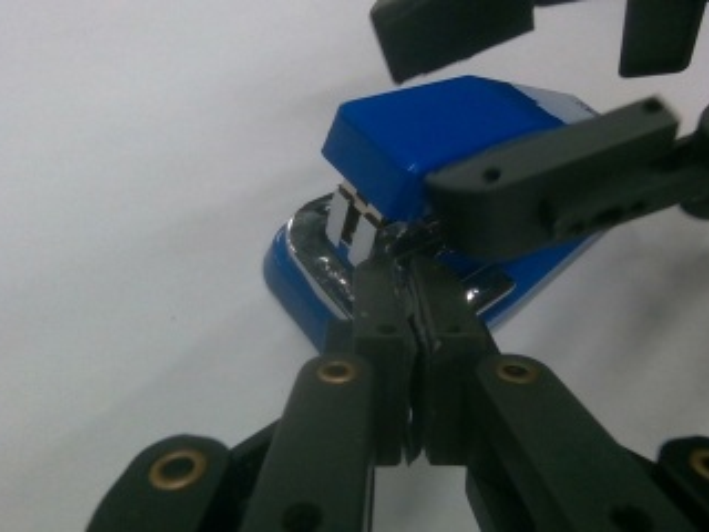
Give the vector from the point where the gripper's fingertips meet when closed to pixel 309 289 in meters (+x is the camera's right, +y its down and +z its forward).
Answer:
(-0.021, -0.002, 0.009)

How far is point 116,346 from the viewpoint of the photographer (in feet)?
0.384

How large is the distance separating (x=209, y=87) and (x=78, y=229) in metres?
0.084

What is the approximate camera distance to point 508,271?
0.449 feet

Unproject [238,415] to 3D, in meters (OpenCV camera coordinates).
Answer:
(-0.027, 0.035, 0.112)

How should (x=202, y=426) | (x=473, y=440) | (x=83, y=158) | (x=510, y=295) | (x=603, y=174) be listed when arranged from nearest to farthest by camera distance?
(x=473, y=440)
(x=603, y=174)
(x=202, y=426)
(x=510, y=295)
(x=83, y=158)

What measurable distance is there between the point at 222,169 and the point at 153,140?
0.088 feet

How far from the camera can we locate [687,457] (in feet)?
0.145

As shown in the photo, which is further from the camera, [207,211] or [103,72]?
[103,72]

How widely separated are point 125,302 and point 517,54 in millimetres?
241

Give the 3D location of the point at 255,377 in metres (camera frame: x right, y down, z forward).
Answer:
(-0.024, 0.028, 0.118)

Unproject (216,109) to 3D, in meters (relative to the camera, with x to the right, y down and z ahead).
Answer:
(-0.053, -0.060, 0.183)

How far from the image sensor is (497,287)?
0.407ft

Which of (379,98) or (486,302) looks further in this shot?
(486,302)

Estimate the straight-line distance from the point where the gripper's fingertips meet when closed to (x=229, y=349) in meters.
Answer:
0.044

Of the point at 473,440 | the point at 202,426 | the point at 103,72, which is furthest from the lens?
the point at 103,72

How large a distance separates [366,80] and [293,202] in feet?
0.291

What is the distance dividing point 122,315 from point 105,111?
0.289 ft

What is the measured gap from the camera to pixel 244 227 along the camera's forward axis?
5.86 inches

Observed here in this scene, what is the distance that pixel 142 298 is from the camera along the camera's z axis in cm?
12.7

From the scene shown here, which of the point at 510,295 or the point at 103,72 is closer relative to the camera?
the point at 510,295

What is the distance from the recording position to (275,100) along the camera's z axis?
0.636 feet

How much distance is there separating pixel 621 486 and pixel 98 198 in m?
0.150

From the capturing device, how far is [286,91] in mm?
199

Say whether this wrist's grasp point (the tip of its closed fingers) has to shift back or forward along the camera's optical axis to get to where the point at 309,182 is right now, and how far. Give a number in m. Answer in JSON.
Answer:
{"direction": "forward", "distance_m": 0.053}

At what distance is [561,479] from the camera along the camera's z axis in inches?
1.59

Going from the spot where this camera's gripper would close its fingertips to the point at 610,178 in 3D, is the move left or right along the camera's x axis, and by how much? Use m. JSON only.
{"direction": "right", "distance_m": 0.037}
